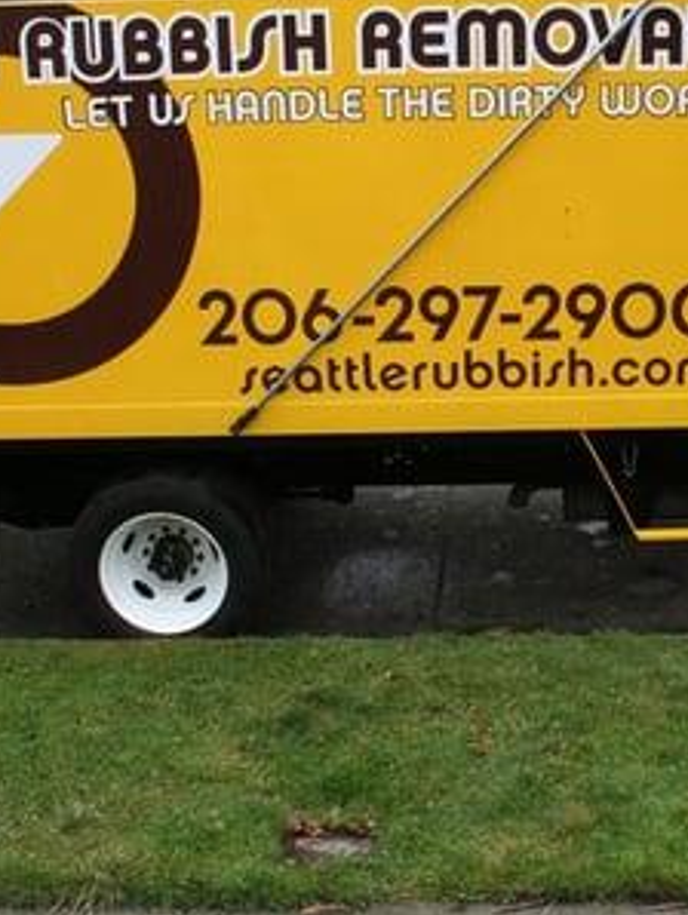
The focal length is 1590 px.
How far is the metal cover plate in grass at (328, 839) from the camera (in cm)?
478.1
